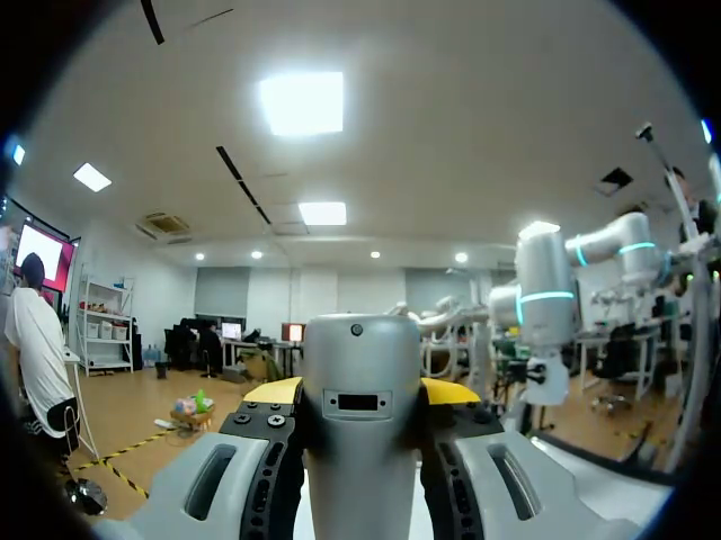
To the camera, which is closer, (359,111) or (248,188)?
(359,111)

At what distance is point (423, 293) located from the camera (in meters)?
4.767

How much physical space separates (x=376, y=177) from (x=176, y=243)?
390.4 centimetres

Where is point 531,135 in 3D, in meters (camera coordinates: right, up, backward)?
(1.477, 1.288, -1.470)

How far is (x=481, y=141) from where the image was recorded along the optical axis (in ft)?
5.607

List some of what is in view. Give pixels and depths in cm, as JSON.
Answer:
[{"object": "inspection probe", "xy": [361, 354], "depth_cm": 7.8}]

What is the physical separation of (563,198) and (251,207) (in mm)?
4252

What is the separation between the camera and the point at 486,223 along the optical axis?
3292mm

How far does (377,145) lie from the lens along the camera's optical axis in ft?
6.236

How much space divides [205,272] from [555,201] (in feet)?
22.470

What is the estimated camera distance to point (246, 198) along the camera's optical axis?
258.7cm

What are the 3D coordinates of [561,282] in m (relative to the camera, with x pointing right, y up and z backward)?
(0.298, -0.007, -0.276)

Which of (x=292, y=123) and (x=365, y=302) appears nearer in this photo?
(x=292, y=123)

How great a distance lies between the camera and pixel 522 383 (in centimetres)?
30.6

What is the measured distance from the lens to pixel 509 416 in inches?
12.07

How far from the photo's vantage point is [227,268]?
4751mm

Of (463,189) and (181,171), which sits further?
(463,189)

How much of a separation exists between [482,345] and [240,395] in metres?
3.274
